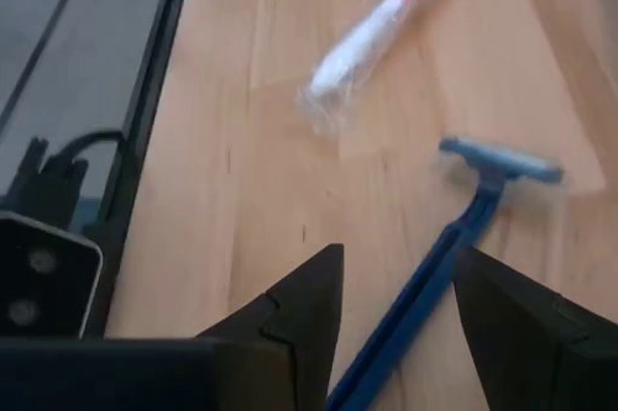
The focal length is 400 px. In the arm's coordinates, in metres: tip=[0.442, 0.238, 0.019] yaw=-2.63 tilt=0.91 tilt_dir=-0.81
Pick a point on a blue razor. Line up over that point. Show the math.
Blue razor: pixel (457, 233)
Spot straight below the gripper: (423, 282)
Error right in the image ~ 0.012 m
Error up in the image ~ 0.016 m
Image right, in the arm's axes = (cos(yaw), sin(yaw)) = (cos(-2.63), sin(-2.63)) = (-0.872, -0.490)
Image up, in the arm's axes = (-sin(yaw), cos(yaw)) = (0.490, -0.872)
Move = error right * image right + error up * image up = 0.012 * (-0.872, -0.490) + 0.016 * (0.490, -0.872) = (-0.003, -0.020) m
New position = tip + move = (0.442, 0.238) + (-0.003, -0.020) = (0.439, 0.218) m
Length of the move = sqrt((-0.003)**2 + (-0.020)**2) = 0.02022 m
Already lined up (within 0.02 m)? 0.02022 >= 0.02, so no
